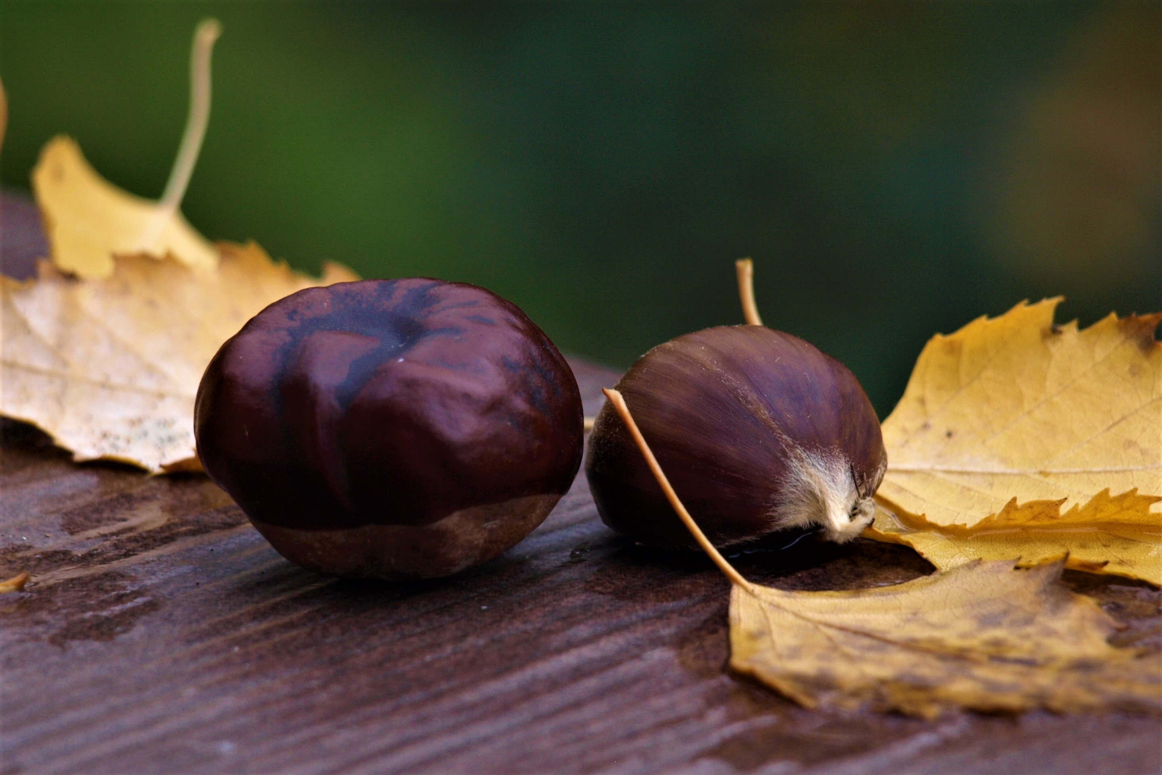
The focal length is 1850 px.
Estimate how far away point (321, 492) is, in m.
0.135
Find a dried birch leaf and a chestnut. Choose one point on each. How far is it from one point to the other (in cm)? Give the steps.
Dried birch leaf: pixel (105, 217), depth ≈ 22.5 cm
Chestnut: pixel (389, 425), depth ≈ 13.3 cm
Difference across the image ≈ 5.0 cm
Depth difference = 22.5 - 13.3 = 9.2 cm
Straight-line distance = √(difference across the image² + depth difference²) = √(5.0² + 9.2²) = 10.5 cm
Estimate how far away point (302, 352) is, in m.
0.137
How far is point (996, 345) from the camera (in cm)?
15.9
